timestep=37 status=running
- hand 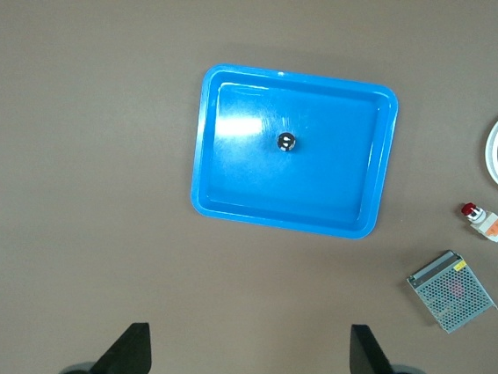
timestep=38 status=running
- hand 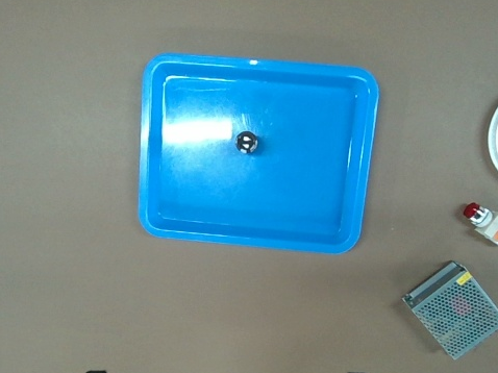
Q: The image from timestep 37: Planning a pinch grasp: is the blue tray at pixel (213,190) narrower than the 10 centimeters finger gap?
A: no
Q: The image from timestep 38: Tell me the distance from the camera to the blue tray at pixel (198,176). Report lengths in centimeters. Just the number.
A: 61.9
